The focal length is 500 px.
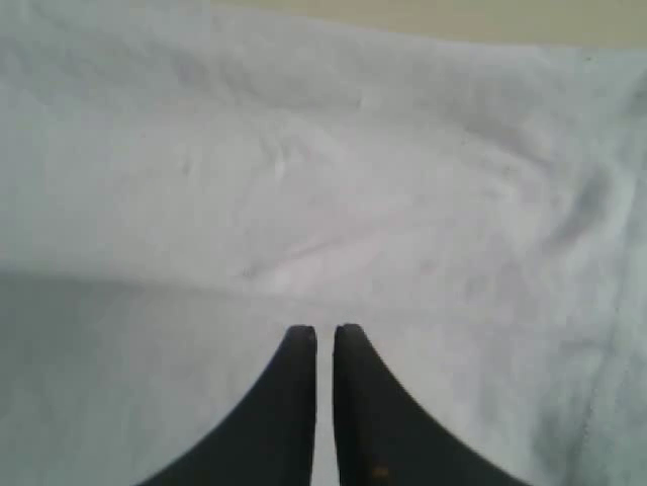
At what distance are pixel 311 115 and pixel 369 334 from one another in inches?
3.39

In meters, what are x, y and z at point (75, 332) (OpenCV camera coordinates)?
(-0.096, 0.042, 0.195)

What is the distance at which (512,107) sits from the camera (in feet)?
0.61

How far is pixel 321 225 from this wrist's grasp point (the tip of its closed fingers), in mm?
77

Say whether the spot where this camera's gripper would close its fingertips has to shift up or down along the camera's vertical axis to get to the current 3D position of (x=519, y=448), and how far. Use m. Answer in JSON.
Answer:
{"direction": "down", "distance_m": 0.044}

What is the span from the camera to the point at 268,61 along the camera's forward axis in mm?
198

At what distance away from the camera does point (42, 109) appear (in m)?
0.21

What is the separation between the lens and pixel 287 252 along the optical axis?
0.19 metres

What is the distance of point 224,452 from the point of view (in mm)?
68

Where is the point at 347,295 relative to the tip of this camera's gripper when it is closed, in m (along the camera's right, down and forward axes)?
(0.008, -0.007, 0.065)

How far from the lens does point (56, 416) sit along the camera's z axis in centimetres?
19.3

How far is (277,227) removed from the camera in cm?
19.1

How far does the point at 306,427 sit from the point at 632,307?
14.4 centimetres

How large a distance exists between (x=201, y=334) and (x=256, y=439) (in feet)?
0.41

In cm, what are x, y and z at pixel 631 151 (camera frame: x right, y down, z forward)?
(11.0, -2.6, 18.0)

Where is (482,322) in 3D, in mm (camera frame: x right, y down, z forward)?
(58, 35, 179)

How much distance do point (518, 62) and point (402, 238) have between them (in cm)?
7.9

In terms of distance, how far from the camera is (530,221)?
18.1 cm

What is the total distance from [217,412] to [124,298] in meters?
0.06

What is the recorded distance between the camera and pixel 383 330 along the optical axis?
7.20 inches

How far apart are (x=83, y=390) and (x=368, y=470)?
16.5 centimetres

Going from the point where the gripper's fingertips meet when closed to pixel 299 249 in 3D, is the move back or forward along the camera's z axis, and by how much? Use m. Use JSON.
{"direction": "forward", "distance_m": 0.069}
